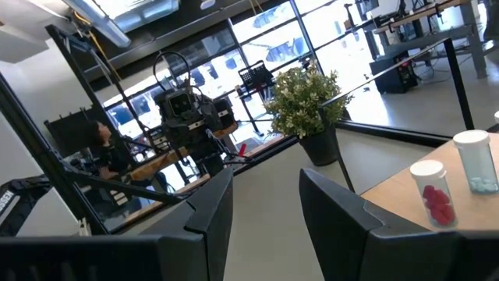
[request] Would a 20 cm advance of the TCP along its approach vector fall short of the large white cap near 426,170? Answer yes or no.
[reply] no
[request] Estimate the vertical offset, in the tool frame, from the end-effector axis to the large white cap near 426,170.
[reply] down 4.9 cm
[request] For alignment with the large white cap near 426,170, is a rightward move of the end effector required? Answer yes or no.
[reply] yes
